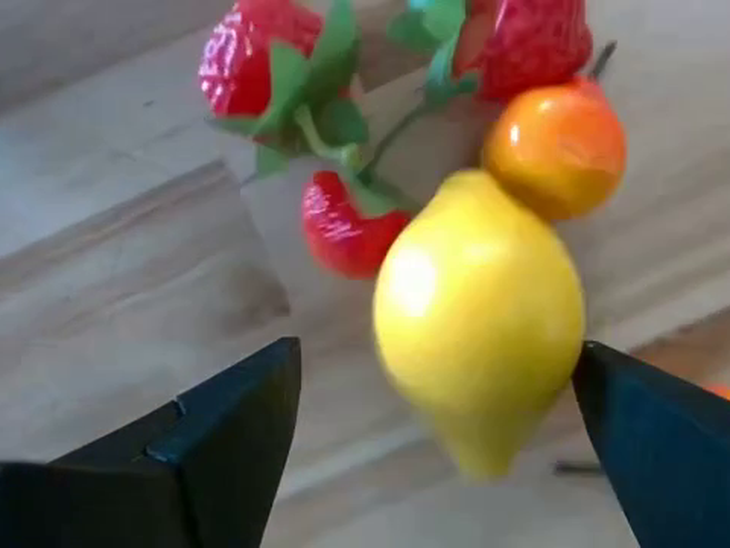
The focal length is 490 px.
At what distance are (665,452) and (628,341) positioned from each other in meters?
0.060

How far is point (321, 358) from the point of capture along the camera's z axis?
0.422 feet

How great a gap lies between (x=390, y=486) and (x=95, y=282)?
0.307ft

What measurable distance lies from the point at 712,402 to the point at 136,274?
127 mm

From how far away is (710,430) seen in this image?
0.204ft

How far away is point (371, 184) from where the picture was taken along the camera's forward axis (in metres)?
0.113

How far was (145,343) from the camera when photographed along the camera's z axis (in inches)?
5.14

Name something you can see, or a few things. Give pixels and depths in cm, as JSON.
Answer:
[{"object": "orange fruit", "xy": [554, 146], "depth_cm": 9.7}]

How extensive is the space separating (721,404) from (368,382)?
0.260 ft

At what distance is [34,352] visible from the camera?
0.432 ft

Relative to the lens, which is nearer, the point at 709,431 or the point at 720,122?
the point at 709,431

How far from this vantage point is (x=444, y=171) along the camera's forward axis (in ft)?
0.410

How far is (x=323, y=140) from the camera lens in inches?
4.16

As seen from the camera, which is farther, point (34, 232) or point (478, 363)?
point (34, 232)

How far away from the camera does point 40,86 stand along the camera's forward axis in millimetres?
128

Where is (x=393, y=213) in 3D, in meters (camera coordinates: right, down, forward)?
(0.006, -0.013, 0.107)

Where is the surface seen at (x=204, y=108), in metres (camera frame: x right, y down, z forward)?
(-0.041, -0.042, 0.127)

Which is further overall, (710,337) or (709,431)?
(710,337)
